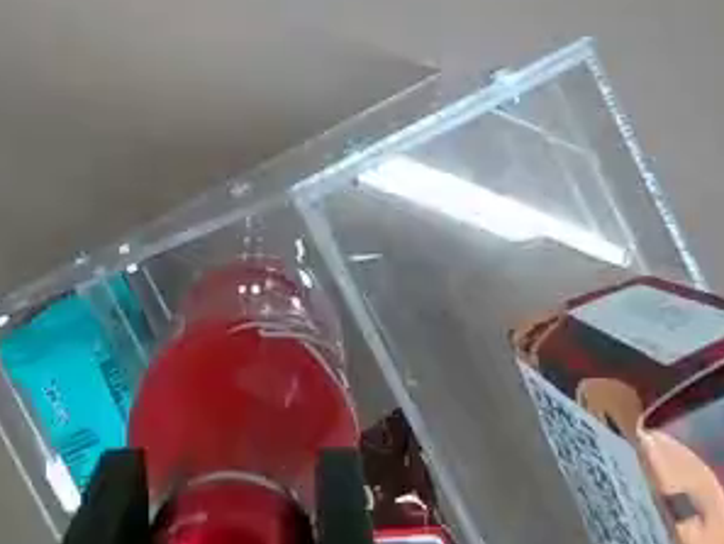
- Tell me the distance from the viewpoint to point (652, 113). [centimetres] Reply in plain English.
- Point (652, 113) has a depth from the camera of 40.0 cm.
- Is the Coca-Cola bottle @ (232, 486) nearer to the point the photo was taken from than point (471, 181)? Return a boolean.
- True
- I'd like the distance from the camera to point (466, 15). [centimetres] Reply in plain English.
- The camera sees point (466, 15) at a depth of 38.6 cm.
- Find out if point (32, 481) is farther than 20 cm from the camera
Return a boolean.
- True
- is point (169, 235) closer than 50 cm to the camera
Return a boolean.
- True
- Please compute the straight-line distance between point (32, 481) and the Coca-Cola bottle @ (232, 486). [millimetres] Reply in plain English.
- Measured in 3D, the distance from point (32, 481) to the Coca-Cola bottle @ (232, 486) is 280 mm.
